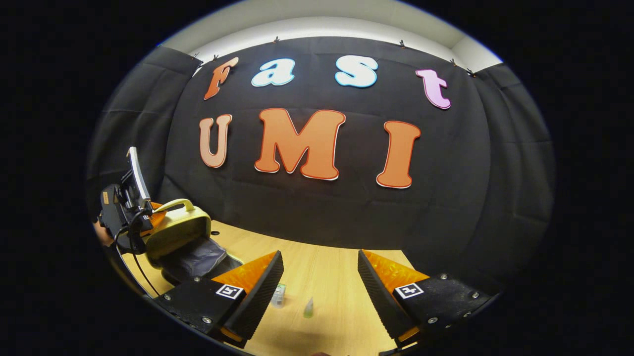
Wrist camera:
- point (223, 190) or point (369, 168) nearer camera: Point (369, 168)
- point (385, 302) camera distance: 0.066 metres
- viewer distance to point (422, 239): 0.610 metres
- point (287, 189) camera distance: 0.646 metres
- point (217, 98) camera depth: 0.592 metres
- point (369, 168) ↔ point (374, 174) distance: 0.030 metres
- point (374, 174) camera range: 0.572 metres
